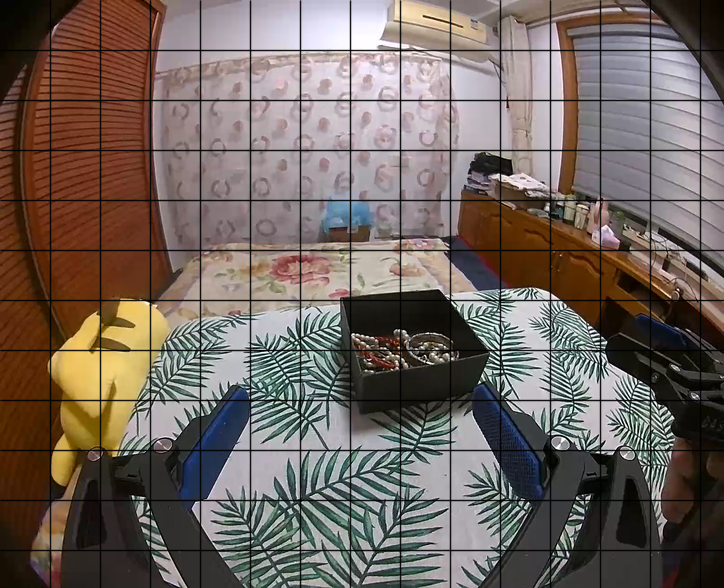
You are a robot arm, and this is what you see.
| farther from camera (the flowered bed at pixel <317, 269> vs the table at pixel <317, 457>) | the flowered bed |
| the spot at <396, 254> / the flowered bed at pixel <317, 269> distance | 0.41 m |
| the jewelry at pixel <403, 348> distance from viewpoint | 0.30 m |
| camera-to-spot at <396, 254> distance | 1.34 m |
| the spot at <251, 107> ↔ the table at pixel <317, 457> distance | 2.15 m |
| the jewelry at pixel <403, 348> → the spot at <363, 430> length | 0.10 m |
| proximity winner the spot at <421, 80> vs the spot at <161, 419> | the spot at <161, 419> |
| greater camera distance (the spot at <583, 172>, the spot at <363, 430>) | the spot at <583, 172> |
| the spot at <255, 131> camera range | 1.60 m |
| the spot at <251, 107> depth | 1.49 m |
